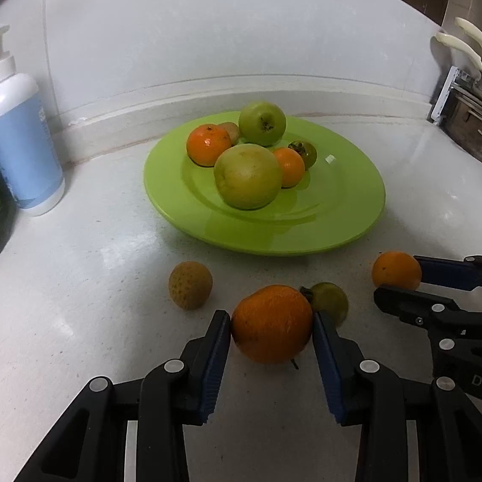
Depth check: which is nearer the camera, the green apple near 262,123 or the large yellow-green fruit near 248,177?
The large yellow-green fruit is nearer.
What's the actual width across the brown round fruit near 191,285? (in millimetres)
It measures about 26mm.
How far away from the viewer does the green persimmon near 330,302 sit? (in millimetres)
Roughly 139mm.
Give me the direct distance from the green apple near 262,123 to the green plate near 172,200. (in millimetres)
Estimated: 125mm.
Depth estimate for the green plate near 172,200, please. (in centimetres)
About 18.4cm from the camera.
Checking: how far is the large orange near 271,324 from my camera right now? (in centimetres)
10.7cm or so.
